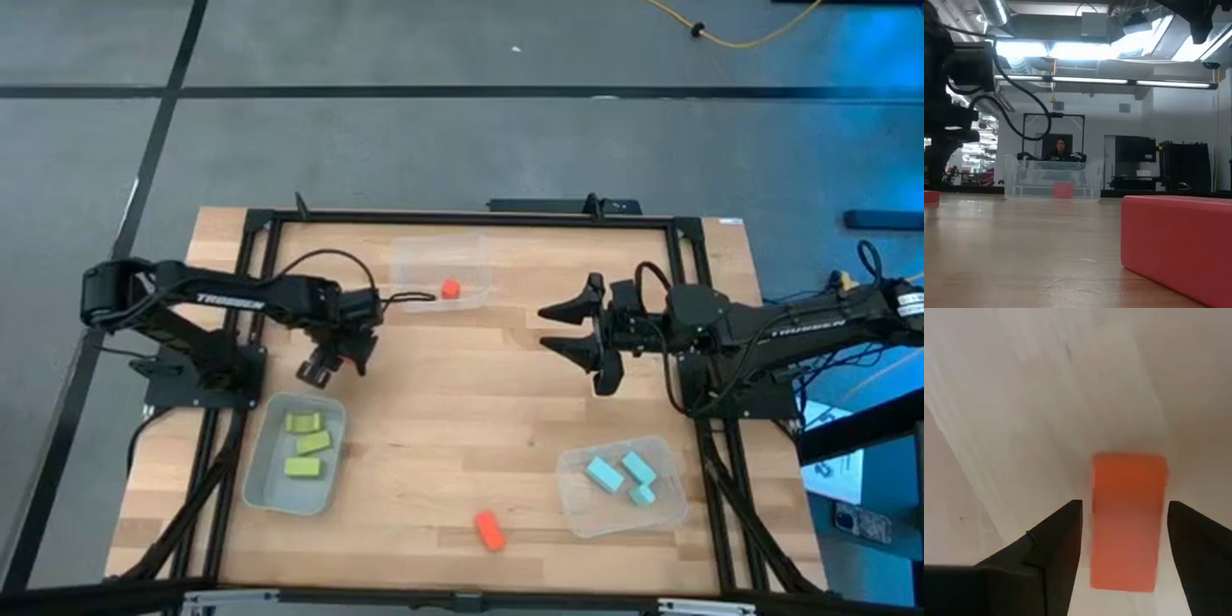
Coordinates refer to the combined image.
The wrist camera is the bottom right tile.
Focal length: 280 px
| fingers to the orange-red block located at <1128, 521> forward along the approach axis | 0.8 centimetres |
